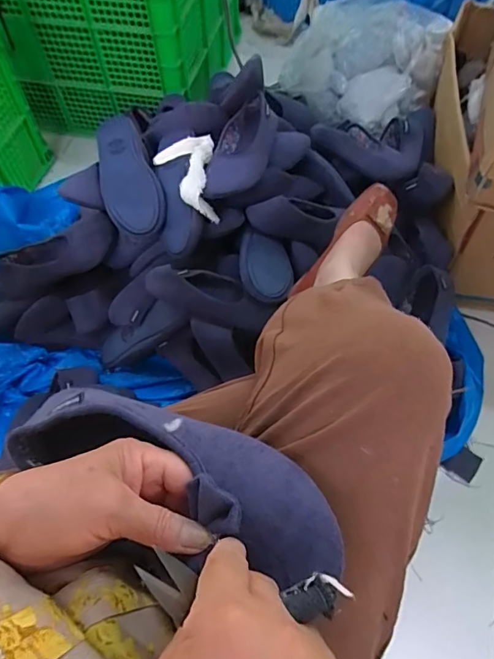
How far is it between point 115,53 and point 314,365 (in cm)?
119.2

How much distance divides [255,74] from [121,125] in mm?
260

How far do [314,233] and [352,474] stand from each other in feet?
2.228

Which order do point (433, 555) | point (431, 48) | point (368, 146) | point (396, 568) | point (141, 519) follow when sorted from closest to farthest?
point (141, 519) → point (396, 568) → point (433, 555) → point (368, 146) → point (431, 48)

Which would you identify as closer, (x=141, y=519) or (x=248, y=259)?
(x=141, y=519)

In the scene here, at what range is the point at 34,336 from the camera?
3.158ft

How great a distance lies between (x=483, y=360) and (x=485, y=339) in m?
0.057

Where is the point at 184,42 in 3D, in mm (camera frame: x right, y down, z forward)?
(-159, -720, 1235)

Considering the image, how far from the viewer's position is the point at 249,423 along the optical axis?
337mm

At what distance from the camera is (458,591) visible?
0.749 metres

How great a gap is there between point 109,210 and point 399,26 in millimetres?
924

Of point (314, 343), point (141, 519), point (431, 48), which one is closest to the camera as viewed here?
point (141, 519)

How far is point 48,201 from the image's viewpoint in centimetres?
122.5

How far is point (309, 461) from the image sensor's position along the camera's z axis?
28.5 centimetres

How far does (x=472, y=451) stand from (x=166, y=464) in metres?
0.779

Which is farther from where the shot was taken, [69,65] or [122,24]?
[69,65]

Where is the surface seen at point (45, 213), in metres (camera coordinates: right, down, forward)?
(-0.506, -0.286, 1.186)

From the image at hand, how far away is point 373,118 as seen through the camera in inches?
49.13

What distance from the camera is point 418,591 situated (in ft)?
2.501

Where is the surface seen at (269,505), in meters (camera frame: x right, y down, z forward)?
(0.013, 0.102, 0.256)

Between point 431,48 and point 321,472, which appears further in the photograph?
point 431,48

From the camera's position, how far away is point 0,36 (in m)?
1.134

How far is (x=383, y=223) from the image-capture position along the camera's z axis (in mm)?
742
